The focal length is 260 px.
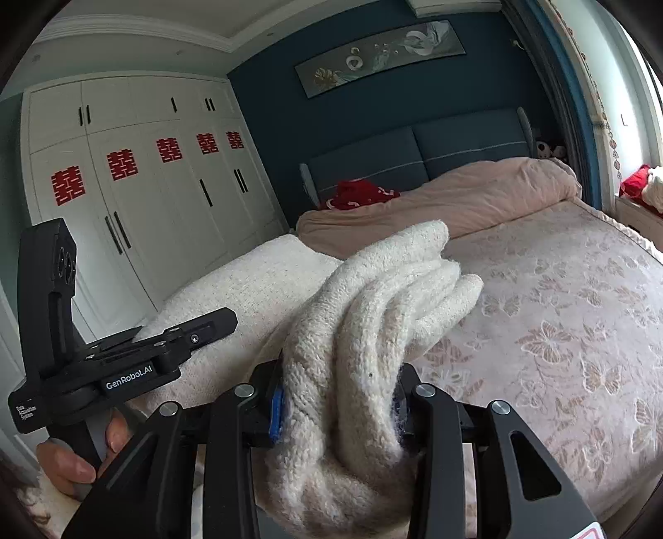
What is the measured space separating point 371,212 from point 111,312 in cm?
152.3

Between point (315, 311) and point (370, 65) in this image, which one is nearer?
point (315, 311)

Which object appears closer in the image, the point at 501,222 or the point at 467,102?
the point at 501,222

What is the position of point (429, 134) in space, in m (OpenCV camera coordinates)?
(0.720, -1.064, 1.603)

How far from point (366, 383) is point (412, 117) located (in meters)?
2.09

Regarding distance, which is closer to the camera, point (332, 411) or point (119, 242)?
point (332, 411)

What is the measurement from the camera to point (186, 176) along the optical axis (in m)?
1.48

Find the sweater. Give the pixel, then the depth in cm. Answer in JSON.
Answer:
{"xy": [385, 299], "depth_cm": 10.6}

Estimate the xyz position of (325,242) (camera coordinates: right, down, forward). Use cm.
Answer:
(-3.4, -18.0, 129.3)

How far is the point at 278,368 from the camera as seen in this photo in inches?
3.71

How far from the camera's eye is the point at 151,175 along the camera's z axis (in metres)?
1.23

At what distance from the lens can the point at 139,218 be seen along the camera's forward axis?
1.16m

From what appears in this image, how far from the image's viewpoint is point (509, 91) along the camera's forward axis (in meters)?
1.24

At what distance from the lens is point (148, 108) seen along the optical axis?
44.84 inches

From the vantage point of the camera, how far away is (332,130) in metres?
1.88

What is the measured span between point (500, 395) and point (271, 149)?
240.4 centimetres

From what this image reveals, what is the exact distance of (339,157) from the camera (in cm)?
188.4

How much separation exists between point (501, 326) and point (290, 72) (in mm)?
2381
